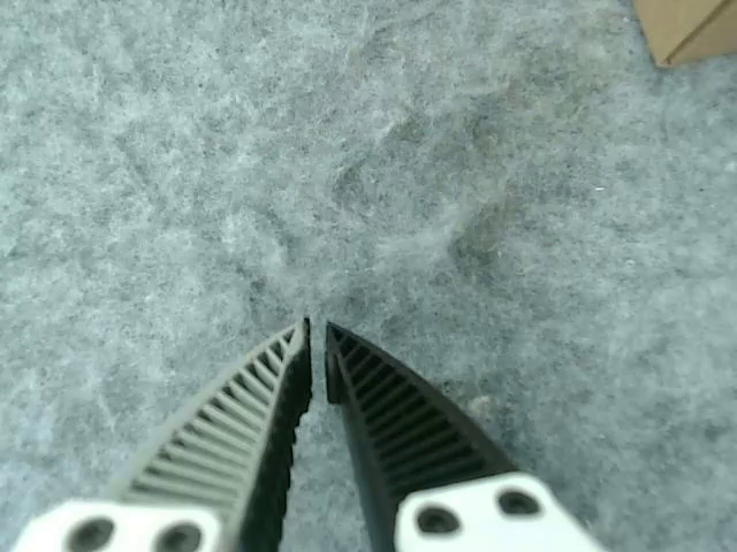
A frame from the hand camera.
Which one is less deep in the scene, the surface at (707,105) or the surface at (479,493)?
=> The surface at (479,493) is nearer.
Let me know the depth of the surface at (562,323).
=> I'd estimate 16.5cm.
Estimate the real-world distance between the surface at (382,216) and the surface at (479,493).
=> ~11.2cm
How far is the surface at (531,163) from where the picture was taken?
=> About 17.5cm from the camera.
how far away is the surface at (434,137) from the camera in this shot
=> Roughly 17.9cm.
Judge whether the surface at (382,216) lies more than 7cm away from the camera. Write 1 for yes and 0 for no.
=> 1
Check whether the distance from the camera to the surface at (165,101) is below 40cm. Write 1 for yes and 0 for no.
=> 1
